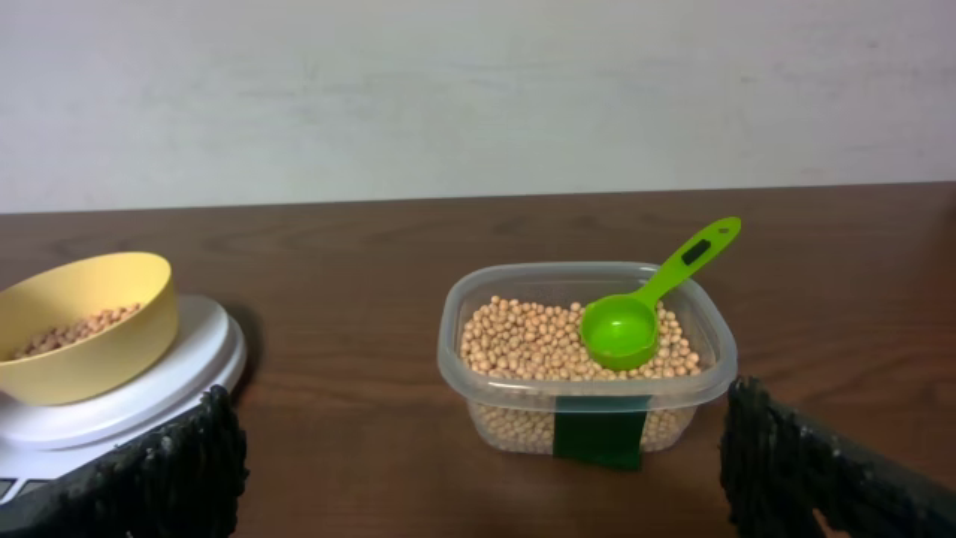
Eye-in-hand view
Q: Along the approach vector, what's the offset from the TCP to the scoop?
A: Approx. 17.9 cm.
Q: The yellow bowl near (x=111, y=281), relative to the gripper: left side or right side?
A: Left.
Q: How far is the scoop laterally from where the fingertips are?
A: 8.6 cm right.
Q: What distance along the pointing axis separates the jaws from the scale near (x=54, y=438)?
A: Approx. 13.4 cm.
